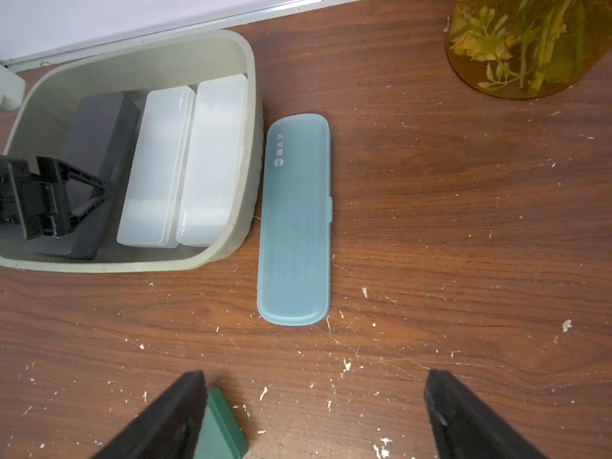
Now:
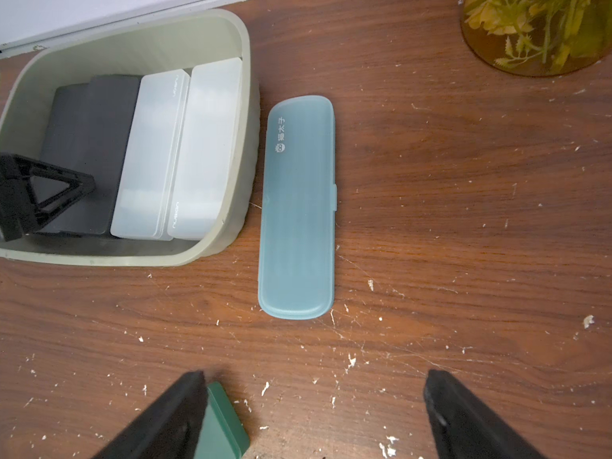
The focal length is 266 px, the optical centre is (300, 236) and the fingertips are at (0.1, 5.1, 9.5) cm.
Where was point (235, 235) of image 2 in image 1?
[242, 241]
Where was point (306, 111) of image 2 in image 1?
[303, 128]
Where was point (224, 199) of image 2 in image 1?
[233, 205]
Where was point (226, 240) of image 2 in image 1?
[234, 245]
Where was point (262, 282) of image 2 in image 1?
[261, 290]
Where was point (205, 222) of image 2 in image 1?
[214, 228]
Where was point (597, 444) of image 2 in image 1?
[577, 442]
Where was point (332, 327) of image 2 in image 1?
[328, 333]
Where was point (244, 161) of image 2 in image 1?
[251, 170]
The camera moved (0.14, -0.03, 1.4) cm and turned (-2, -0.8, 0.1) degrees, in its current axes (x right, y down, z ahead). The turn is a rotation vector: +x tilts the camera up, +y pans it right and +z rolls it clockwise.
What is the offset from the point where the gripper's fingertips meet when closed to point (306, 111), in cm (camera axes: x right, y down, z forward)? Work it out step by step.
Same point in image 1: (303, 128)
Lens distortion: small
Corrected for the turn = (303, 128) rotated by (2, 0.8, -0.1) degrees = (307, 117)
Shift in y = 117 - 111 = 6 px, too small to triangulate
Depth by eye ≈ 28.2 cm
Right of the camera ≈ 0.6 cm
Down from the camera ≈ -12.3 cm
Offset = (right, down, depth) - fingertips = (0.6, -12.3, 28.2) - (0.1, 5.1, 9.5) = (0.5, -17.4, 18.7) cm
Between the fingers? no
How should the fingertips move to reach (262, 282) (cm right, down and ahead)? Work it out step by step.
Same point in image 1: (261, 290)
Lens distortion: small
Corrected for the turn = (261, 290) rotated by (2, 0.8, -0.1) degrees = (265, 280)
Shift in x = 265 - 262 = 3 px, too small to triangulate
Depth by eye ≈ 25.7 cm
Right of the camera ≈ -3.6 cm
Down from the camera ≈ 4.2 cm
Offset = (right, down, depth) - fingertips = (-3.6, 4.2, 25.7) - (0.1, 5.1, 9.5) = (-3.7, -0.9, 16.2) cm
Between the fingers? no
